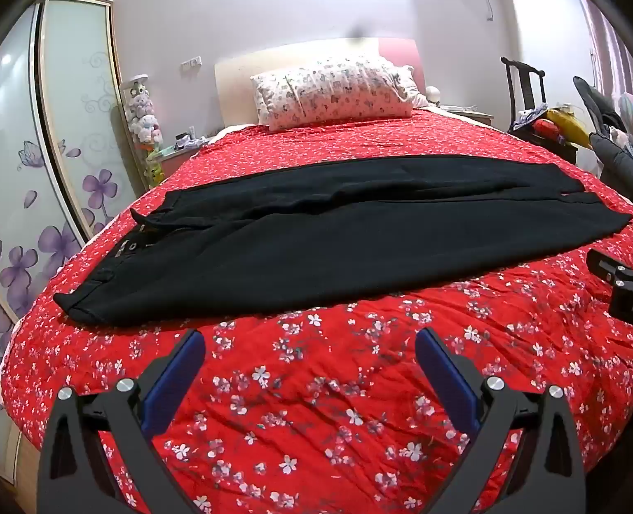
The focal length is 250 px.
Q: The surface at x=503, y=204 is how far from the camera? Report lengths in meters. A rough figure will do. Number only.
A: 0.27
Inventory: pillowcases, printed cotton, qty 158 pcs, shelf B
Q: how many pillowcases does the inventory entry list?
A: 158 pcs
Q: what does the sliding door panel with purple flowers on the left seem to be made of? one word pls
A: Glass
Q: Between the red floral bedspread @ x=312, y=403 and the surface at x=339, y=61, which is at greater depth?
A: surface at x=339, y=61
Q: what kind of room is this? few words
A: a bedroom
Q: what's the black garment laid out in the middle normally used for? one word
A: Wearing
